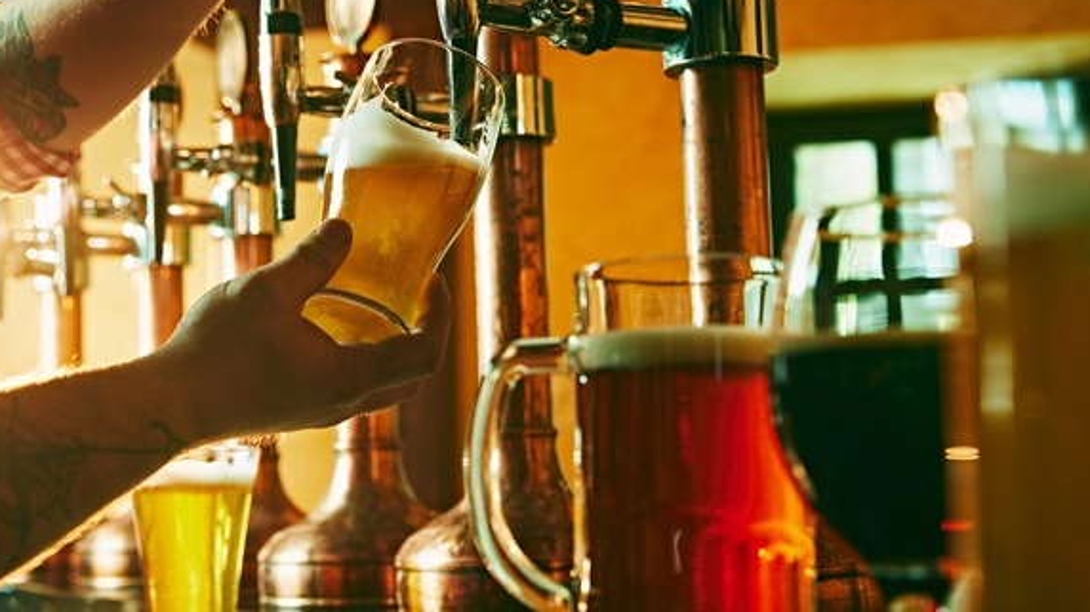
Question: Is the pint glass at (404, 180)'s width under 0.039m?
(A) No
(B) Yes
Answer: A

Question: Do you think the copper tap tower at (505, 294) or the pint glass at (404, 180) is closer to the camera?
(A) the pint glass
(B) the copper tap tower
Answer: A

Question: What's the depth of the tap nozzle at (281, 63) in this frame?
(A) 1.5m
(B) 2.1m
(C) 2.9m
Answer: A

